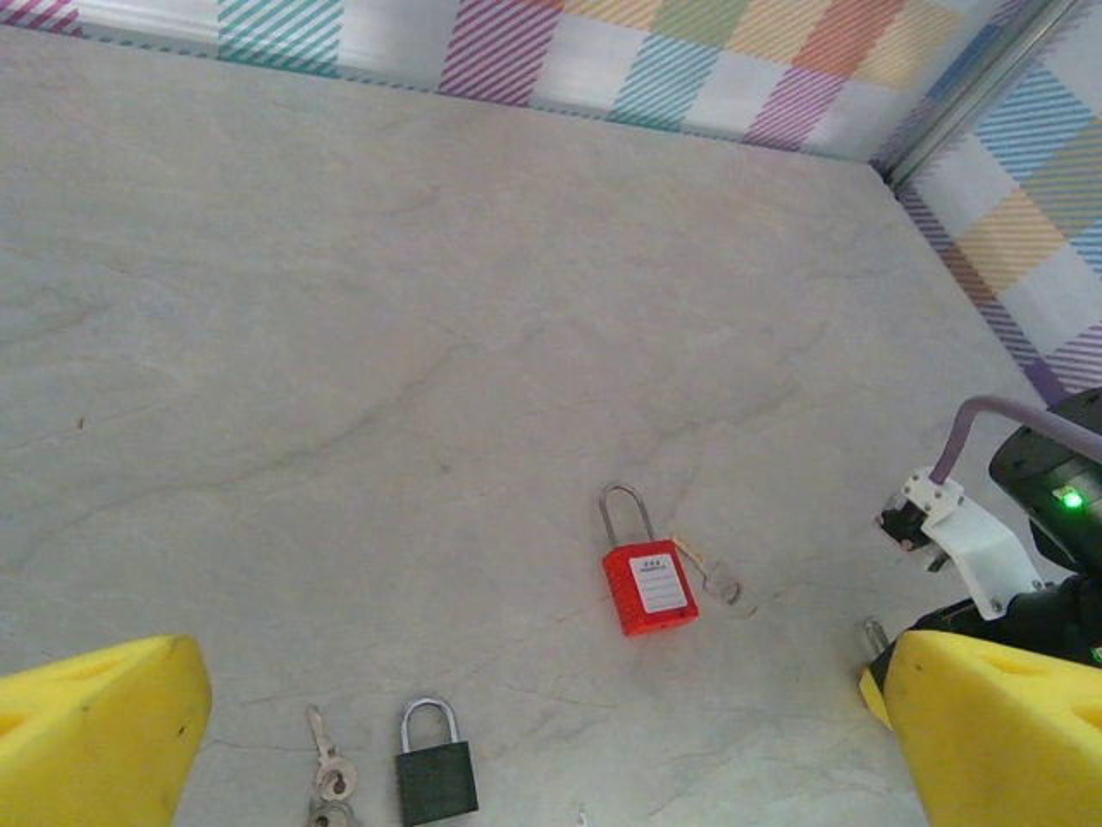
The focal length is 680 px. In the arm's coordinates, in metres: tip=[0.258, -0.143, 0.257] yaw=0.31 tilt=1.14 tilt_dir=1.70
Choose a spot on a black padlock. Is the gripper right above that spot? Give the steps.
Black padlock: pixel (438, 791)
Where the gripper would land: below the image
Error right in the image ≈ 0.040 m
Error up in the image ≈ 0.018 m
Image right, in the arm's axes = (cos(yaw), sin(yaw)) = (cos(0.31), sin(0.31)) = (0.952, 0.305)
Image up, in the arm's axes = (-sin(yaw), cos(yaw)) = (-0.305, 0.952)
Move = error right × image right + error up × image up = 0.040 × (0.952, 0.305) + 0.018 × (-0.305, 0.952) = (0.033, 0.029) m
Target = tip + move = (0.258, -0.143) + (0.033, 0.029) = (0.291, -0.114) m
Distance to move = √(0.033² + 0.029²) = 0.044 m
Lined up (within 0.02 m)? 0.044 ≥ 0.02, so no
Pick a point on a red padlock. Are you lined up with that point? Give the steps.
Red padlock: pixel (644, 572)
Where the gripper would land: below the image
Error right in the image ≈ 0.142 m
Error up in the image ≈ 0.127 m
Image right, in the arm's axes = (cos(yaw), sin(yaw)) = (cos(0.31), sin(0.31)) = (0.952, 0.305)
Image up, in the arm's axes = (-sin(yaw), cos(yaw)) = (-0.305, 0.952)
Move = error right × image right + error up × image up = 0.142 × (0.952, 0.305) + 0.127 × (-0.305, 0.952) = (0.096, 0.164) m
Target = tip + move = (0.258, -0.143) + (0.096, 0.164) = (0.354, 0.021) m
Distance to move = √(0.096² + 0.164²) = 0.190 m
Lined up (within 0.02 m)? 0.190 ≥ 0.02, so no
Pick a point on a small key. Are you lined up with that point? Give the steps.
Small key: pixel (334, 783)
Where the gripper would land: below the image
Error right in the image ≈ -0.001 m
Error up in the image ≈ 0.020 m
Image right, in the arm's axes = (cos(yaw), sin(yaw)) = (cos(0.31), sin(0.31)) = (0.952, 0.305)
Image up, in the arm's axes = (-sin(yaw), cos(yaw)) = (-0.305, 0.952)
Move = error right × image right + error up × image up = -0.001 × (0.952, 0.305) + 0.020 × (-0.305, 0.952) = (-0.007, 0.019) m
Target = tip + move = (0.258, -0.143) + (-0.007, 0.019) = (0.251, -0.124) m
Distance to move = √((-0.007)² + 0.019²) = 0.02025 m
Lined up (within 0.02 m)? 0.02025 ≥ 0.02, so no
